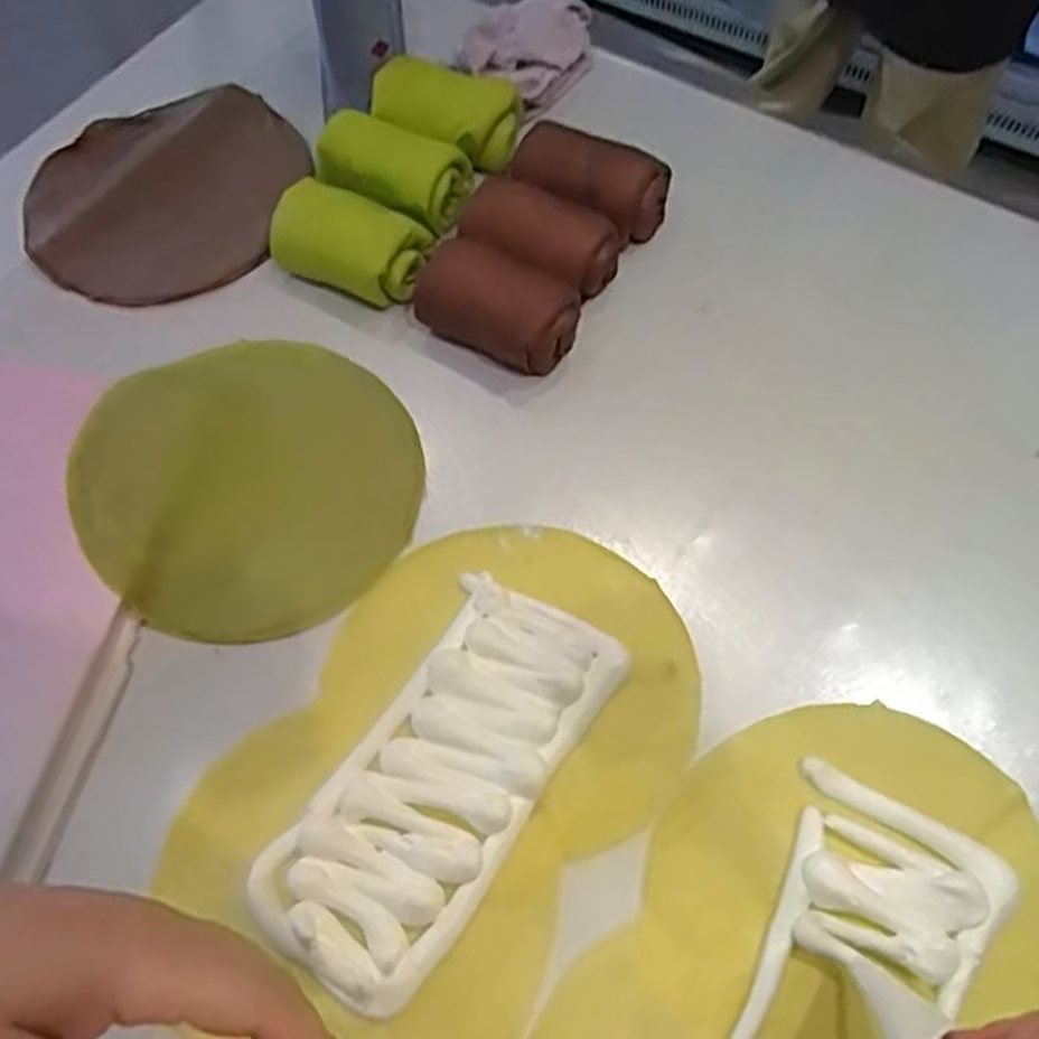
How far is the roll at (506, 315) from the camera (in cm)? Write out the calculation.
Endpoints: (420, 272), (573, 341)
Real size ≈ 11.1 cm
Size in pixels = √((573 − 420)² + (341 − 272)²) = 168 px
Focal length ≈ 870 px
Distance from the camera = focal length × real size ÷ size in pixels = 870 × 11.1 ÷ 168 = 57.5 cm
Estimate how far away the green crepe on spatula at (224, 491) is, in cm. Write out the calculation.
Endpoints: (66, 491), (424, 491)
Real size ≈ 21.9 cm
Size in pixels = 424 − 66 = 358 px
Distance from the camera = focal length × real size ÷ size in pixels = 870 × 21.9 ÷ 358 = 53.2 cm
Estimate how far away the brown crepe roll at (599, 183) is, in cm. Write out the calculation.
Endpoints: (525, 134), (664, 217)
Real size ≈ 11.5 cm
Size in pixels = √((664 − 525)² + (217 − 134)²) = 162 px
Distance from the camera = focal length × real size ÷ size in pixels = 870 × 11.5 ÷ 162 = 61.8 cm
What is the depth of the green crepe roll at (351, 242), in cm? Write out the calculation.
Endpoints: (273, 213), (418, 271)
Real size ≈ 11.0 cm
Size in pixels = √((418 − 273)² + (271 − 213)²) = 156 px
Distance from the camera = focal length × real size ÷ size in pixels = 870 × 11.0 ÷ 156 = 61.3 cm
